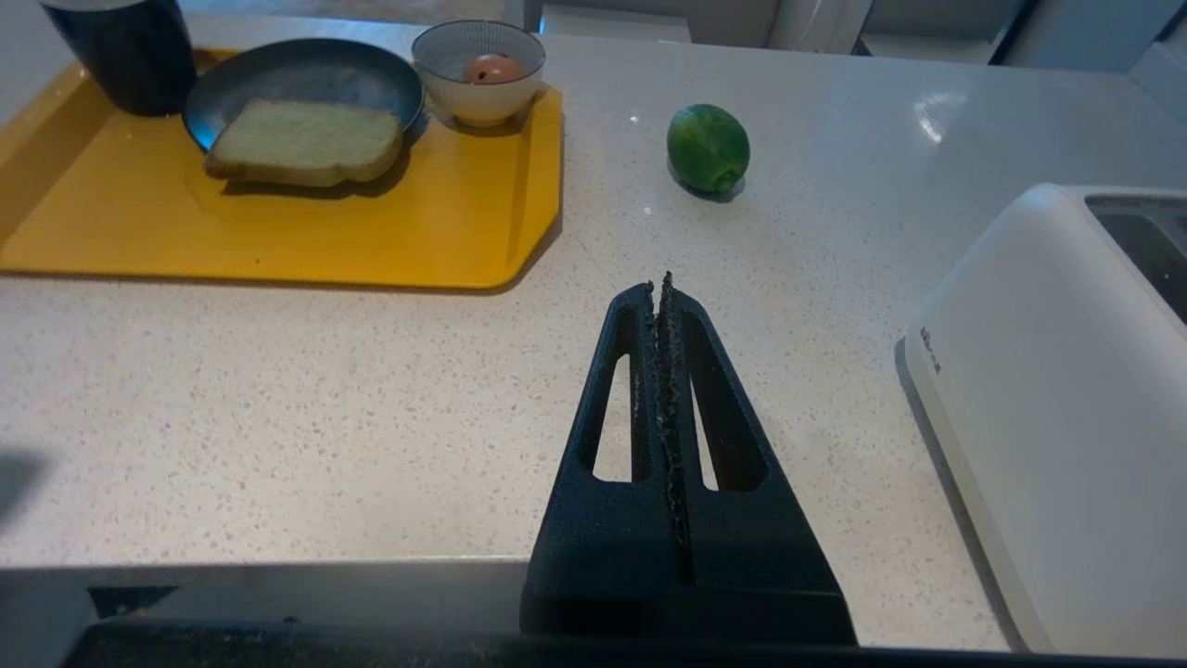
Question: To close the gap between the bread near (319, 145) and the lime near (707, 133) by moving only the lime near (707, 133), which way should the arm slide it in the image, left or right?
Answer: Left

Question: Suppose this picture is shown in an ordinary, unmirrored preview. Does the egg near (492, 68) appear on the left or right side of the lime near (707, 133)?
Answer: Left

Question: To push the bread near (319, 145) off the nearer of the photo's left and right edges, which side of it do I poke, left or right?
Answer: Right

